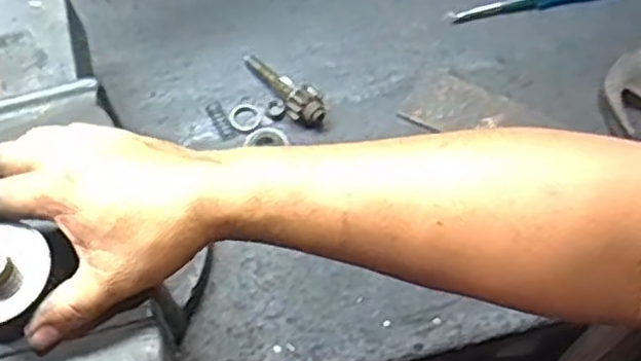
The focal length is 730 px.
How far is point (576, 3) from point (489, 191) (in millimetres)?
561

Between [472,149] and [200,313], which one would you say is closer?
[472,149]

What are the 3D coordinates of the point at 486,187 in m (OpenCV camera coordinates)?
(0.085, 0.004, 0.383)

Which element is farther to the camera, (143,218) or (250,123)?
(250,123)

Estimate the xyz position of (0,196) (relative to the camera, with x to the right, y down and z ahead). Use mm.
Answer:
(-184, 9, 410)

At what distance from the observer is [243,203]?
40.4cm

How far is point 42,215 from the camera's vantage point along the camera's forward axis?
408 mm

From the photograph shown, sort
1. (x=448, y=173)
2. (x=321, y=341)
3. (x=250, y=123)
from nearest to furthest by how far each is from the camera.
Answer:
(x=448, y=173)
(x=321, y=341)
(x=250, y=123)

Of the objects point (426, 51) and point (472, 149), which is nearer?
point (472, 149)

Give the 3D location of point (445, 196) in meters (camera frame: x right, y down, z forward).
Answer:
(0.065, 0.009, 0.386)

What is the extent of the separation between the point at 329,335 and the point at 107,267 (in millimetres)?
335

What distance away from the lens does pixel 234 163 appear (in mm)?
419

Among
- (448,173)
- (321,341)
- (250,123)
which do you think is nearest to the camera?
(448,173)

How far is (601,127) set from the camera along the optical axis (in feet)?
2.574

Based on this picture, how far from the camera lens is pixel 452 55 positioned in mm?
840

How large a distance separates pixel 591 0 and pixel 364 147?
55.4 cm

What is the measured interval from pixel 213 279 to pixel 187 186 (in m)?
0.325

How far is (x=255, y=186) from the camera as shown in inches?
15.94

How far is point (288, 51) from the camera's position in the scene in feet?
2.813

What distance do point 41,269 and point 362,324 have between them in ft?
1.200

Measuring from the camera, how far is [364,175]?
405mm

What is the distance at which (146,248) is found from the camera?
403 millimetres

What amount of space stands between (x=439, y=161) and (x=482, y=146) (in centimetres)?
2.5
